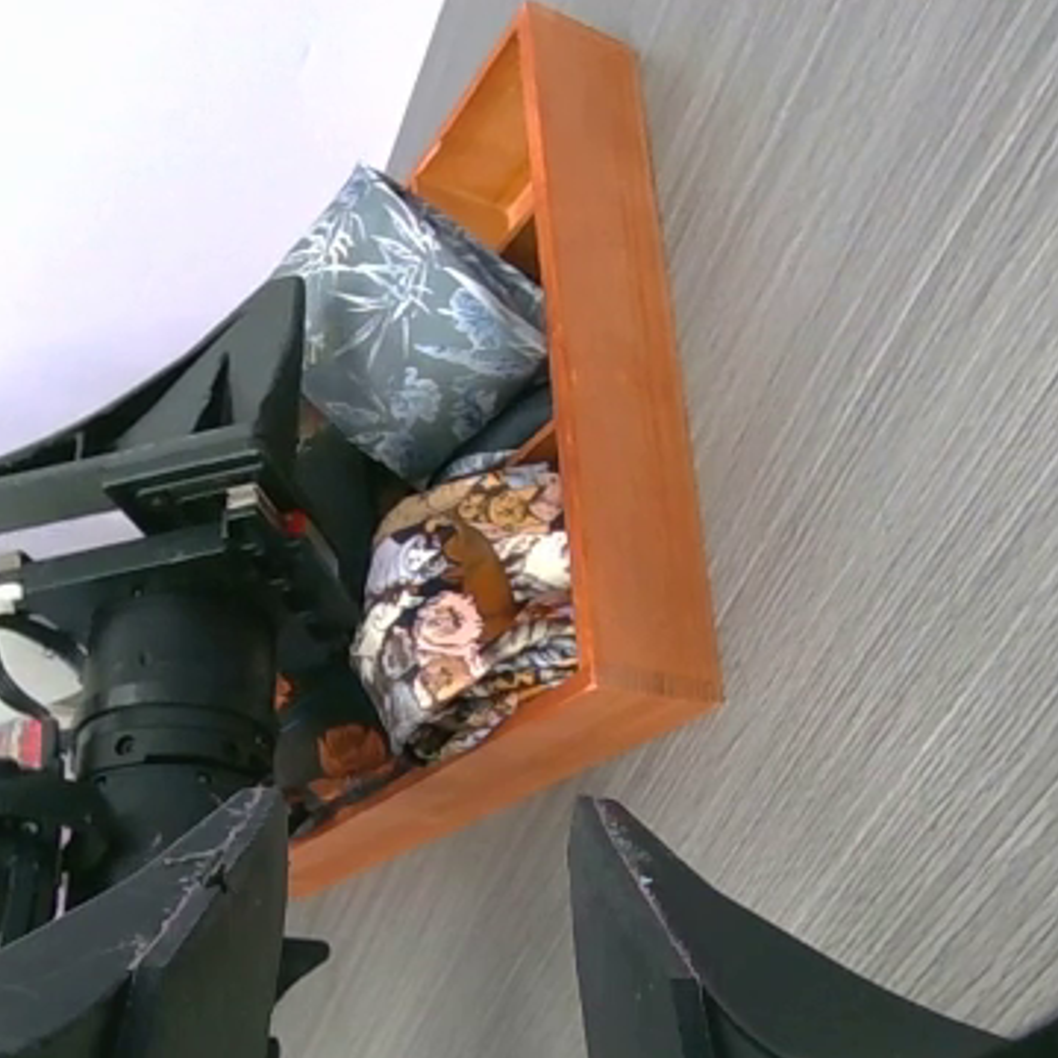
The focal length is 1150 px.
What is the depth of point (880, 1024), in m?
0.08
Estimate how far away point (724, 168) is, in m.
0.37
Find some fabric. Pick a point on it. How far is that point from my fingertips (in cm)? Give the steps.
Where the fingertips would meet: at (423, 834), depth ≈ 14.9 cm
Fabric: at (424, 330), depth ≈ 36.3 cm
Forward = object depth - fingertip depth = 36.3 - 14.9 = 21.4 cm
Right of the fingertips ≈ -0.4 cm
Down from the fingertips ≈ -13.3 cm
Distance = sqrt(forward^2 + right^2 + down^2) = sqrt(21.4^2 + (-0.4)^2 + (-13.3)^2) = 25.2 cm
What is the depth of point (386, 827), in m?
0.46
